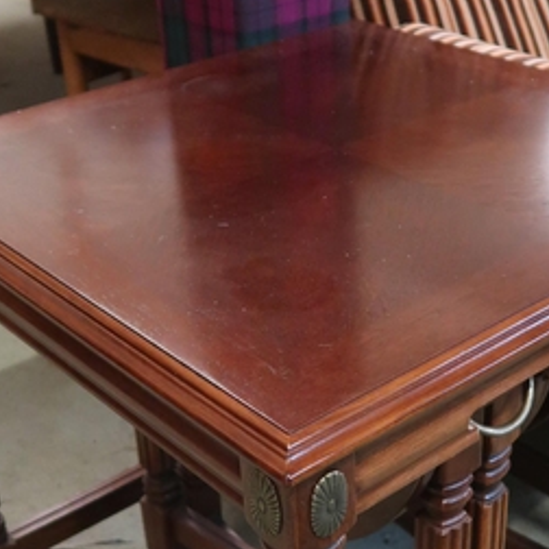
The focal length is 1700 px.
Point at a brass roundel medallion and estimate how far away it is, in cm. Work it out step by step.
Position in the image: (330, 504)
Edge pixels: (321, 534), (336, 469)
Apparent size = √((336 - 321)² + (534 - 469)²) = 67 px
True size ≈ 4.4 cm
Distance from the camera = focal length · true size / apparent size = 1700 · 4.4 / 67 = 111.6 cm
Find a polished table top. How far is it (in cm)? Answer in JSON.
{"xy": [334, 214], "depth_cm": 130.0}
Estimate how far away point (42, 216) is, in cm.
129.3
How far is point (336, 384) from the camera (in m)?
1.109
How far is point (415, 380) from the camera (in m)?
1.118
